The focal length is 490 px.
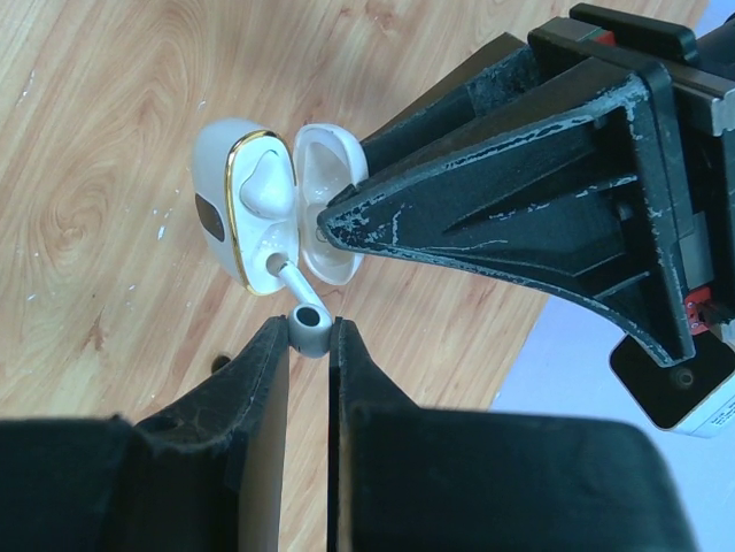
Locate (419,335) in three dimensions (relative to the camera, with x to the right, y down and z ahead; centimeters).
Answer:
(5.0, 5.9, 49.7)

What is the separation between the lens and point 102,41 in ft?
0.778

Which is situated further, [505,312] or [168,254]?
[505,312]

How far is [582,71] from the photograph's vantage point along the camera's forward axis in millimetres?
122

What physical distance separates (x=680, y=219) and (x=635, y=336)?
0.139ft

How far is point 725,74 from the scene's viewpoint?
0.360ft

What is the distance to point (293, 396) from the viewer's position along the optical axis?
0.413m

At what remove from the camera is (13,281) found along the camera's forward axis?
0.807 feet

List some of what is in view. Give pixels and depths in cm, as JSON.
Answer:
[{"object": "case", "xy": [244, 214], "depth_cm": 13.8}, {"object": "white earbud", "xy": [306, 327], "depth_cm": 14.0}]

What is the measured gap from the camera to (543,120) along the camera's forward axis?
116mm

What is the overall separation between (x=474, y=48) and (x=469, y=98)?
0.296m

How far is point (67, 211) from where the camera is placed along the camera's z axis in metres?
0.252

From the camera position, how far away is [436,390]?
0.554 m

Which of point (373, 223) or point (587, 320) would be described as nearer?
point (373, 223)

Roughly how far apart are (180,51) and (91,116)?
6.1 centimetres

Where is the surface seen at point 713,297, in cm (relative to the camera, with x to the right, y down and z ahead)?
(10.5, 0.6, 15.9)

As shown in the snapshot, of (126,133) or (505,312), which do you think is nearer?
(126,133)

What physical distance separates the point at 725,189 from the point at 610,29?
51mm
